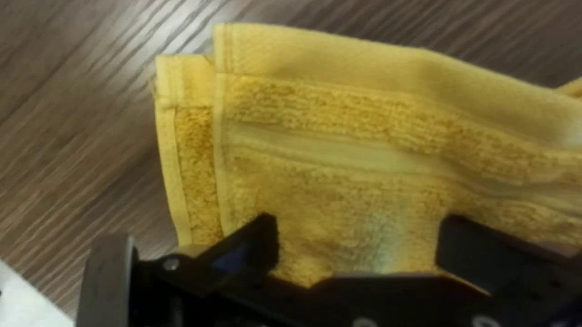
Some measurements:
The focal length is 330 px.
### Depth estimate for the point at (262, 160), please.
Depth: 136 millimeters.

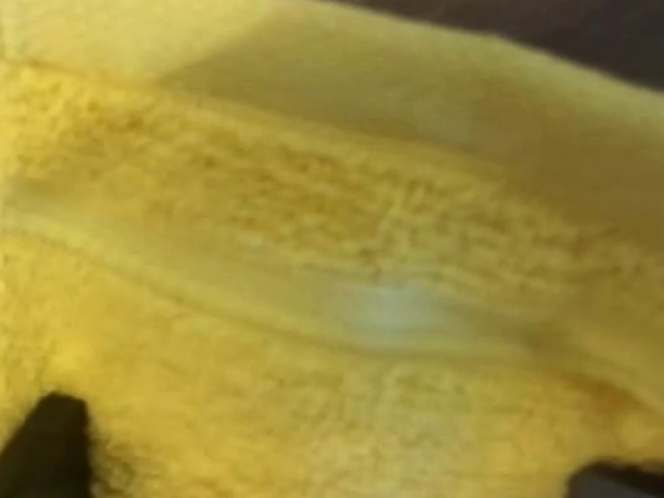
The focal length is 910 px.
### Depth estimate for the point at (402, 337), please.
Depth: 136 millimeters.

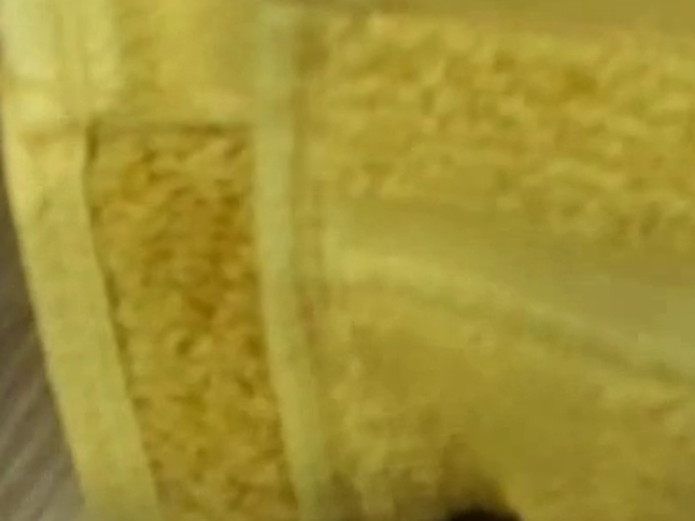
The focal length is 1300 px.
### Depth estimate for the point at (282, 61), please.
Depth: 130 millimeters.

